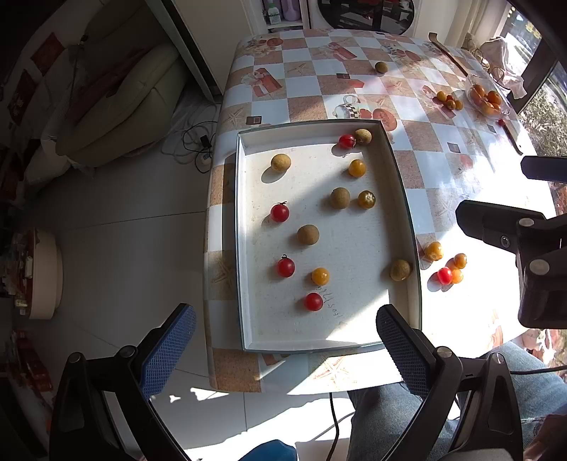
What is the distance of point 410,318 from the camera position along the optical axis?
0.230 m

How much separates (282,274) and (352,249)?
0.091 m

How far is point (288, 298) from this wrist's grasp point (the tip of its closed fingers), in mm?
135

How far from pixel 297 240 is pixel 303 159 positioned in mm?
118

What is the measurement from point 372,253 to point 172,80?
114.7cm

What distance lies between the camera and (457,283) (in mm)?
222

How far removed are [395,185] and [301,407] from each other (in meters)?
0.920

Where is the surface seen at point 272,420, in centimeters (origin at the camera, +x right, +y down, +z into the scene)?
(-5.7, 79.8, 73.8)

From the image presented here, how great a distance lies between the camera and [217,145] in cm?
32.4

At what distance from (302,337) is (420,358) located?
0.203 m

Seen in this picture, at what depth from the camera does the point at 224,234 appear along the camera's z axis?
0.289 metres

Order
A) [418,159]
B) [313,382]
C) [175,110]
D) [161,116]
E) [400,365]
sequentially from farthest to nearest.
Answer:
1. [175,110]
2. [161,116]
3. [418,159]
4. [313,382]
5. [400,365]

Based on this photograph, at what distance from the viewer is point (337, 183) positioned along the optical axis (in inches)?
11.08

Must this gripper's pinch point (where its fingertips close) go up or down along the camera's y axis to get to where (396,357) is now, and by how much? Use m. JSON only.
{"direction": "down", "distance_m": 0.019}

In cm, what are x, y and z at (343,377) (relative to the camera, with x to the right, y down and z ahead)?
(7.4, 17.1, 23.3)

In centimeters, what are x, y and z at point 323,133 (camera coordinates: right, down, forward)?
(5.6, -16.1, 29.3)

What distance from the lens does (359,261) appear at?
0.847ft

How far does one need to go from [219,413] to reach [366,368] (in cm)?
93.8

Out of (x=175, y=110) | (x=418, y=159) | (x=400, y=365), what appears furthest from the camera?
(x=175, y=110)

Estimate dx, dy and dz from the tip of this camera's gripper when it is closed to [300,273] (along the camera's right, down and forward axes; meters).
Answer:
(0.019, 0.004, 0.134)

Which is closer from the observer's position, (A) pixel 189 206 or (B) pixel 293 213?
(B) pixel 293 213

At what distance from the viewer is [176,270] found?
913mm

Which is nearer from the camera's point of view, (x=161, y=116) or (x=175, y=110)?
(x=161, y=116)

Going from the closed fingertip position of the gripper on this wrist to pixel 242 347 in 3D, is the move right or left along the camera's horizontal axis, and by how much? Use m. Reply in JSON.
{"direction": "left", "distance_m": 0.048}

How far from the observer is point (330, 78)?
1.083 ft

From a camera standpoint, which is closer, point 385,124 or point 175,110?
point 385,124

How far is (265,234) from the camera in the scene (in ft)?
0.922
